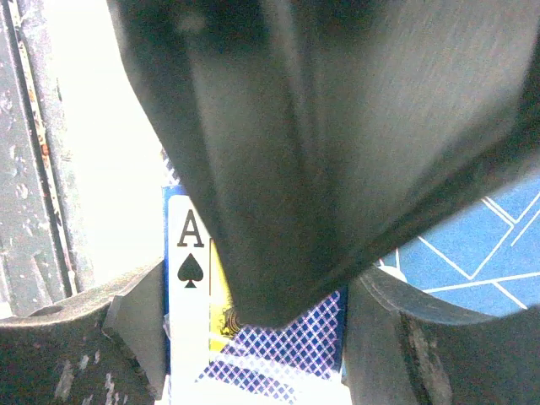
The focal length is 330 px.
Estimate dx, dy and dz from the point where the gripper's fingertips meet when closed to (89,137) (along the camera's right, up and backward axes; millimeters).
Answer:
(-140, 73, -111)

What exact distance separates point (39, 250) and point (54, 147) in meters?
0.085

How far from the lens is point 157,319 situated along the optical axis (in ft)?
0.350

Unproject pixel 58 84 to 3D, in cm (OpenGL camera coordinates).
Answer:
(-16.7, 9.4, -25.5)

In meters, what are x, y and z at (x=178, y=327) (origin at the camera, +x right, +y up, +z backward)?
(-0.033, -0.043, -0.114)

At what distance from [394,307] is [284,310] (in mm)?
25

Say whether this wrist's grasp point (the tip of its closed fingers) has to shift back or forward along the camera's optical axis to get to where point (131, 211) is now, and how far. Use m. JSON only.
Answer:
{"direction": "forward", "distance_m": 0.119}

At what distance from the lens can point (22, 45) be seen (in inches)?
9.97

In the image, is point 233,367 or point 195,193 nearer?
point 195,193

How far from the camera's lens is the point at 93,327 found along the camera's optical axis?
70 millimetres

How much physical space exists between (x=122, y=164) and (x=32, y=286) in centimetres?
12.7

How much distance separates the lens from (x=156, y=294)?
106mm

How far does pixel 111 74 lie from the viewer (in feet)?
0.839

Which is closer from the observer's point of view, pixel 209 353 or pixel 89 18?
pixel 209 353

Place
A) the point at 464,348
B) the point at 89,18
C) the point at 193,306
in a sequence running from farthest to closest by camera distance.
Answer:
1. the point at 89,18
2. the point at 193,306
3. the point at 464,348

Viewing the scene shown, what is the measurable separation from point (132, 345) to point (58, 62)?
25.5 centimetres

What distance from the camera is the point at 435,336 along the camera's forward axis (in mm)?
52

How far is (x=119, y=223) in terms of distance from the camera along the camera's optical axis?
0.880 ft

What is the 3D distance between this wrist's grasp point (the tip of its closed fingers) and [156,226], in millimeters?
151

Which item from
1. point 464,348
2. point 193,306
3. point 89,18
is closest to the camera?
point 464,348

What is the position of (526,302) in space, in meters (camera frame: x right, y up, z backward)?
(0.230, -0.088, -0.296)

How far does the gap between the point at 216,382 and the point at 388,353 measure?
0.070 metres

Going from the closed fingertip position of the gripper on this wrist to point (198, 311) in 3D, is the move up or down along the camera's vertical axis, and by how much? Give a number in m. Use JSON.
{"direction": "down", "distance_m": 0.018}

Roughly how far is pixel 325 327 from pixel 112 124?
231 mm

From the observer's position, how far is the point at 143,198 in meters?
0.267

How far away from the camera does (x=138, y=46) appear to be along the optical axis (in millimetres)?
46

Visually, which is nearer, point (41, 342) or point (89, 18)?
point (41, 342)
